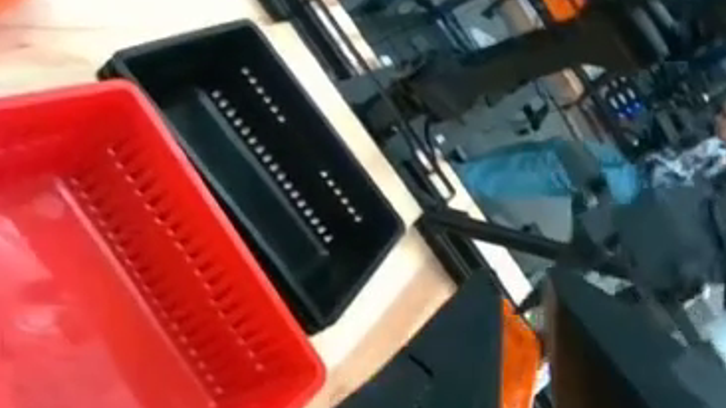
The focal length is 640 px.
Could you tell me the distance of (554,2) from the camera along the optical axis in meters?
1.960

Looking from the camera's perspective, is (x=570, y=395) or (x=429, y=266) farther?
(x=429, y=266)

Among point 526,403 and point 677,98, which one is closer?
point 526,403

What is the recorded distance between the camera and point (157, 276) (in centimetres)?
29.9

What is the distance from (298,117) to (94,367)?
0.589 ft

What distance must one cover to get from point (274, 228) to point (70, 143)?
133 millimetres

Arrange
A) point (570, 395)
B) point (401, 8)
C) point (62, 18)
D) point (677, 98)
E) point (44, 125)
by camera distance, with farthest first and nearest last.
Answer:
point (401, 8)
point (677, 98)
point (62, 18)
point (44, 125)
point (570, 395)

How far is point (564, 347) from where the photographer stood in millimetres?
86

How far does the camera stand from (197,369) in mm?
301

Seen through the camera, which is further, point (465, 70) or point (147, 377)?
point (465, 70)

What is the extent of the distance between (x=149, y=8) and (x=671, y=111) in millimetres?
2247

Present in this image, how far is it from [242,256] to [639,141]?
2.376 meters

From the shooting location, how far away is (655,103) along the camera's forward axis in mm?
2359

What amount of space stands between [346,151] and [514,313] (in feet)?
1.670

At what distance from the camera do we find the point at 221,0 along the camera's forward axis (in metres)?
0.754

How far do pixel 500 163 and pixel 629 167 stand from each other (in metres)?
0.520

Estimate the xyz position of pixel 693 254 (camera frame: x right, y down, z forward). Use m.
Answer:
(0.192, 0.030, 0.349)

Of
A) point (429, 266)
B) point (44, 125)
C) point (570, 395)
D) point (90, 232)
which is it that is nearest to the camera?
point (570, 395)

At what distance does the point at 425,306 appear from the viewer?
2.477 feet

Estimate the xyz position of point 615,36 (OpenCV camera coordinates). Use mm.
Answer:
(234, -156, 564)

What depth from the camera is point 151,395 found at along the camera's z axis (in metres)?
0.286

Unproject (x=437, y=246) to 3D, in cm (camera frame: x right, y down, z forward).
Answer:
(9.7, 5.4, 81.3)

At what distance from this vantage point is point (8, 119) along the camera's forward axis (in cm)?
24.4
